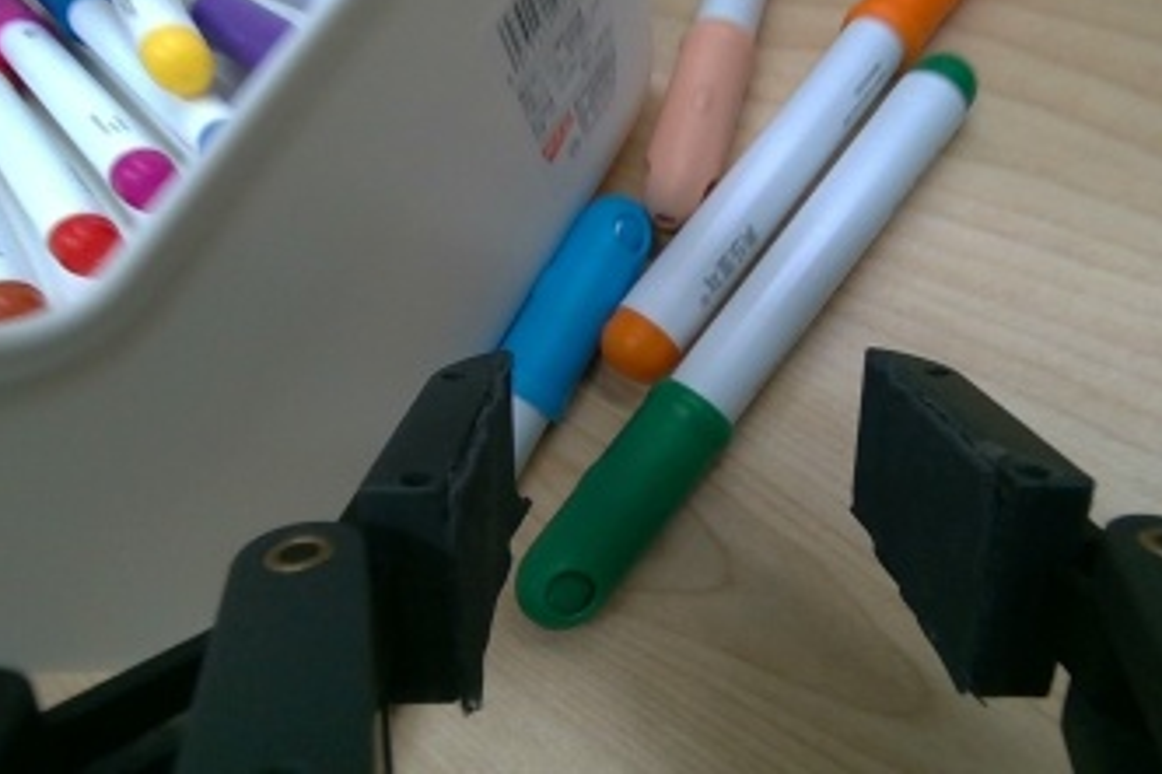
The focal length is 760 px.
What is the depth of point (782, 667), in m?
0.128
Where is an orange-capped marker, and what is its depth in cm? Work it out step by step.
Location: (680, 292)
Edges: (770, 123), (823, 164)
Size in pixels = sqrt((823 - 770)^2 + (164 - 123)^2) = 67 px
Real size: about 1.3 cm
Distance from the camera = focal length * real size / size in pixels = 760 * 1.3 / 67 = 14.7 cm
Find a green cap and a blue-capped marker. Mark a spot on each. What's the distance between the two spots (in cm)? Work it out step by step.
Green cap: at (635, 485), depth: about 13.1 cm
Blue-capped marker: at (593, 267), depth: about 14.8 cm
Difference across the image: about 4.0 cm
Depth difference = 14.8 - 13.1 = 1.7 cm
Total distance = sqrt(difference across the image^2 + depth difference^2) = sqrt(4.0^2 + 1.7^2) = 4.3 cm
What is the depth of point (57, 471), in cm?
7.9
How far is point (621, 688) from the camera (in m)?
0.132
